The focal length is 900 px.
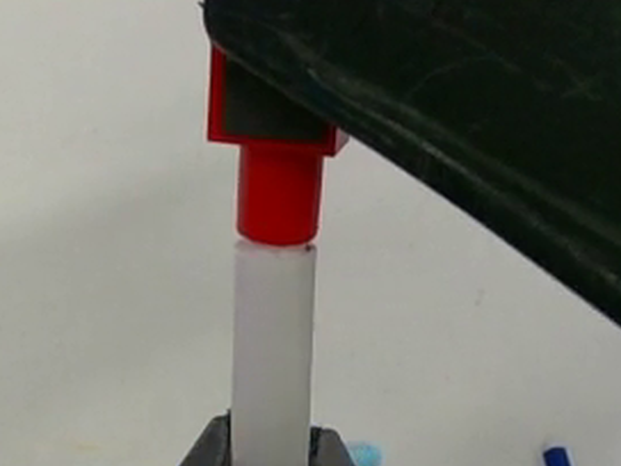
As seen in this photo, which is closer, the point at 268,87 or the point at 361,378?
the point at 268,87

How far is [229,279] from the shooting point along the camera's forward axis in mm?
565

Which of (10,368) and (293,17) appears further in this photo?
(10,368)

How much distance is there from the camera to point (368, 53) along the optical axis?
80 millimetres

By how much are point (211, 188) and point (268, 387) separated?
1.656 ft

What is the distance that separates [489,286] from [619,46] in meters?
0.611

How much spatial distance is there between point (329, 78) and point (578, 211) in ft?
0.080

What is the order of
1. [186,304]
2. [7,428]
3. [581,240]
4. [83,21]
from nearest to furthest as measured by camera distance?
[581,240]
[7,428]
[186,304]
[83,21]

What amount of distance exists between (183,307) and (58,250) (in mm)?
80

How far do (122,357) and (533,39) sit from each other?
0.450m

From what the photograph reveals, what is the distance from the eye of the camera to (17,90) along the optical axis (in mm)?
571

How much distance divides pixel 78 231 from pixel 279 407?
1.484 ft

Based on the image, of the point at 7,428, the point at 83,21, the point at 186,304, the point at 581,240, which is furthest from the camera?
the point at 83,21

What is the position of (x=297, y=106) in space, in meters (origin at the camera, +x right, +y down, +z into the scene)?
(-0.001, -0.012, 0.090)

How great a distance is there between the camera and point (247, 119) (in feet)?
0.299

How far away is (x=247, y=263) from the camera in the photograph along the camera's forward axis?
0.098 metres

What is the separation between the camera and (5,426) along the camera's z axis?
17.66 inches

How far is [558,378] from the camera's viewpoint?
653 mm

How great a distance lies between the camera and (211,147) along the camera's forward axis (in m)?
0.620

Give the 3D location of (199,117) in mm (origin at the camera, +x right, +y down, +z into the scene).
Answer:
(-76, -78, 630)

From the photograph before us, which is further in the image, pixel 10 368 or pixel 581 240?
pixel 10 368

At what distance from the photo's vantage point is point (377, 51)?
8.0 centimetres

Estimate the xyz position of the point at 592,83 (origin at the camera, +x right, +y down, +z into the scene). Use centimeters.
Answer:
(2.3, -1.2, 7.6)
